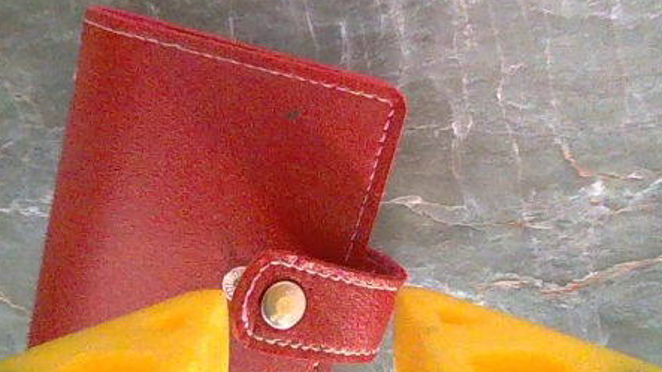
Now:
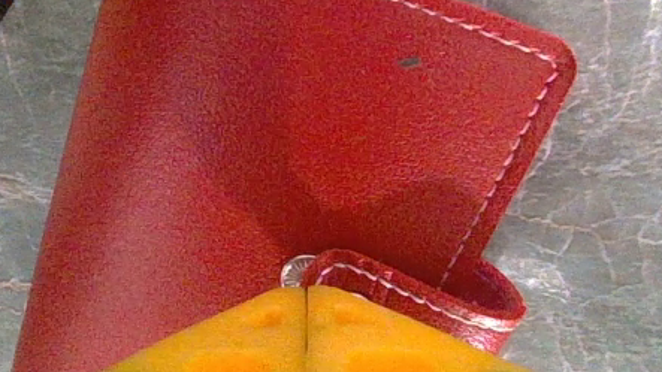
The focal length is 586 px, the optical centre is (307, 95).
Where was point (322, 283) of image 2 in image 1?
moved
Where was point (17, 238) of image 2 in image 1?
out of view
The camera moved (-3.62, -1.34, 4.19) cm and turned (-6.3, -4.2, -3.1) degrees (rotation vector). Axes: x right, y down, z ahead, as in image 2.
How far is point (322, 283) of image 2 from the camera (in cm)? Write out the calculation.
Same point in image 1: it moved, so can't triangulate
Estimated depth ~ 9.1 cm
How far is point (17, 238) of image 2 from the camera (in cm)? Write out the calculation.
Same point in image 1: out of view, so can't triangulate
Estimated depth ~ 13.0 cm
